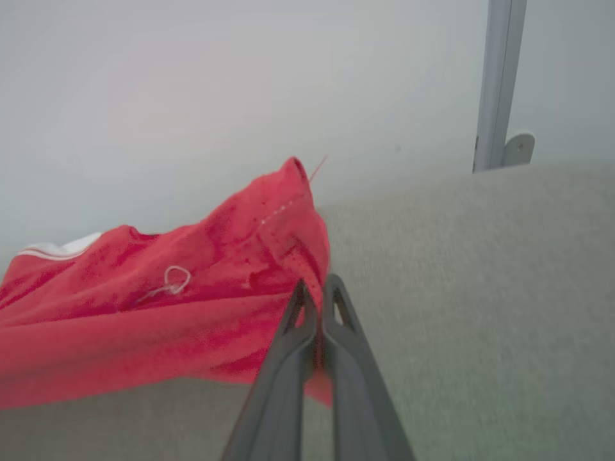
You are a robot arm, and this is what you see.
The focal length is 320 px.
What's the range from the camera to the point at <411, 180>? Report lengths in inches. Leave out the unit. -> 18.3
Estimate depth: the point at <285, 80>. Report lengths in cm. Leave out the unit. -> 36.8
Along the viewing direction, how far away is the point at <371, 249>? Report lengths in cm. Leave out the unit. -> 25.6
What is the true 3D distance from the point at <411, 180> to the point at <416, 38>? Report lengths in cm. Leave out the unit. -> 18.7
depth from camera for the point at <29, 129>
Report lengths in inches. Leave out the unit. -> 15.7
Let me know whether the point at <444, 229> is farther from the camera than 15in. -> No.
